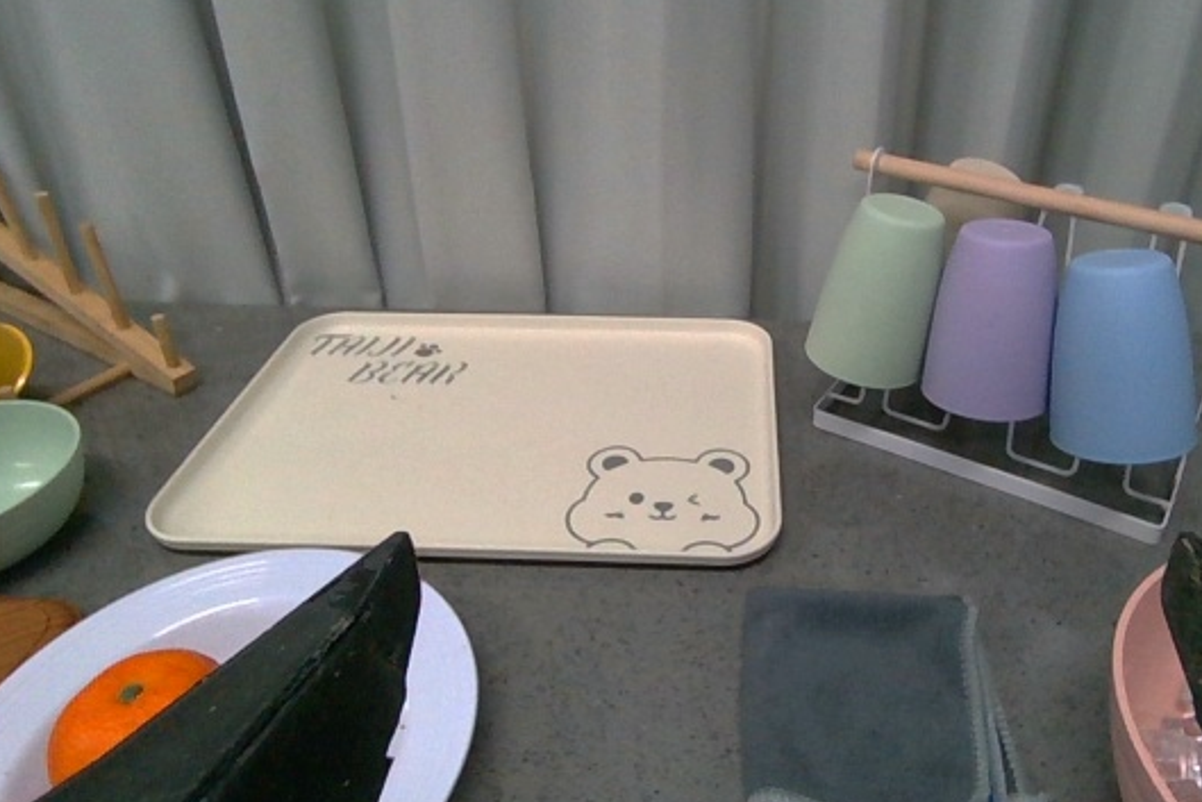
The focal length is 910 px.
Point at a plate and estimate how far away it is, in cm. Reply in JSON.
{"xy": [214, 607], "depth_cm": 45.1}
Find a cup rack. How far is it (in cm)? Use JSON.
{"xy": [1130, 500], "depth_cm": 56.2}
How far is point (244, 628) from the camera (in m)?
0.448
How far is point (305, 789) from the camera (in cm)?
7.7
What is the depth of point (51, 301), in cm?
77.0
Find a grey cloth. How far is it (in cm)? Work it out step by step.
Pixel: (871, 716)
Opposite edges: (741, 711), (1000, 711)
Apparent span = 1000 − 741 = 259 px
True span ≈ 12.2 cm
Depth = focal length × true span / apparent span = 910 × 12.2 / 259 = 42.9 cm
